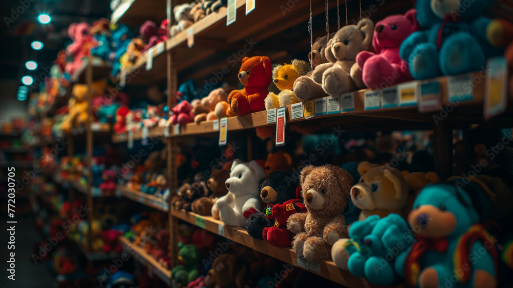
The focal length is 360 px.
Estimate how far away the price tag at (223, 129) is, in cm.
143.4
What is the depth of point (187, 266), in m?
1.87
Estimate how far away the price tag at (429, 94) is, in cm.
67.9
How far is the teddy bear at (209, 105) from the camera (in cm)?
168.5
